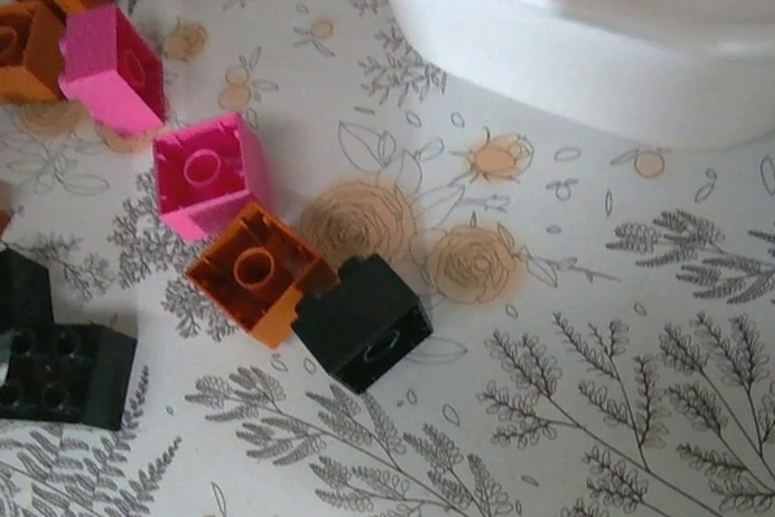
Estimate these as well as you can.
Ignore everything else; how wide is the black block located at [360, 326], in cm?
3.1
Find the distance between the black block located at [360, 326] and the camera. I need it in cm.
16.1
